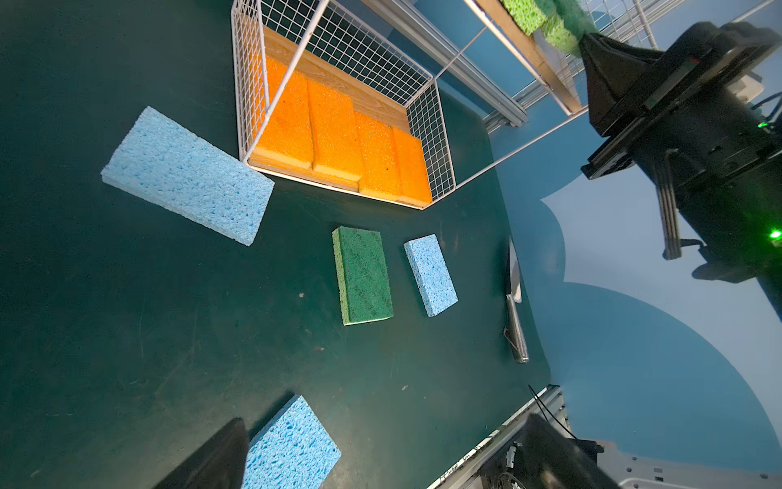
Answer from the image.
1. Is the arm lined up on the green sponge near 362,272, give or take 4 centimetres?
No
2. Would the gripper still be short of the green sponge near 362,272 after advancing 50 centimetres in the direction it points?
No
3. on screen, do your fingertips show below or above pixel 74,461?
Above
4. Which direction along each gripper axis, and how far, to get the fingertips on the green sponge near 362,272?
Left by 3.1 centimetres, then down by 8.2 centimetres, then forward by 24.2 centimetres
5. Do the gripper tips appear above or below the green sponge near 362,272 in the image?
Below
